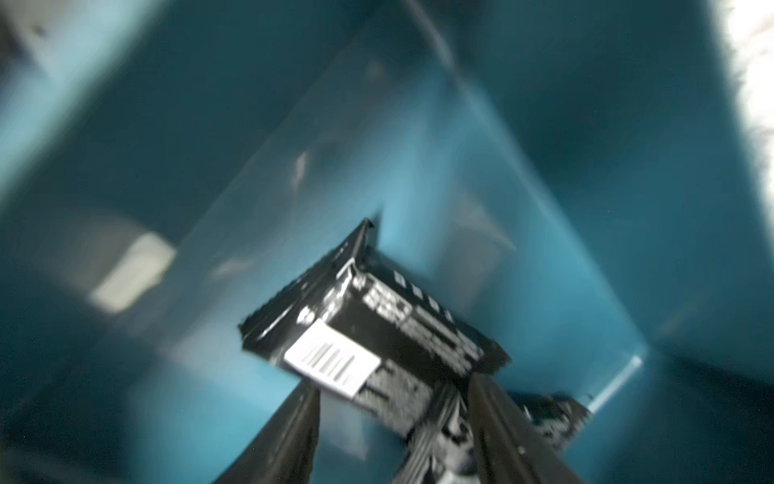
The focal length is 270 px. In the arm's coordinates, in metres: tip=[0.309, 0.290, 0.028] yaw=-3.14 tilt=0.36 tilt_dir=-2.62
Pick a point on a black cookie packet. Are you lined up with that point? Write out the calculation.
Black cookie packet: at (377, 326)
Where the gripper would land: (388, 387)
Error right in the image: about -0.003 m
Error up in the image: about 0.023 m
Image right, in the arm's axes = (cos(yaw), sin(yaw)) = (cos(-3.14), sin(-3.14)) = (-1.000, -0.002)
Image up, in the arm's axes = (-sin(yaw), cos(yaw)) = (0.002, -1.000)
Move = error right * image right + error up * image up = -0.003 * (-1.000, -0.002) + 0.023 * (0.002, -1.000) = (0.003, -0.023) m
New position = tip + move = (0.309, 0.290) + (0.003, -0.023) = (0.312, 0.267) m
Length of the move = sqrt(0.003^2 + (-0.023)^2) = 0.023 m
Lined up (within 0.02 m)? 0.023 >= 0.02, so no
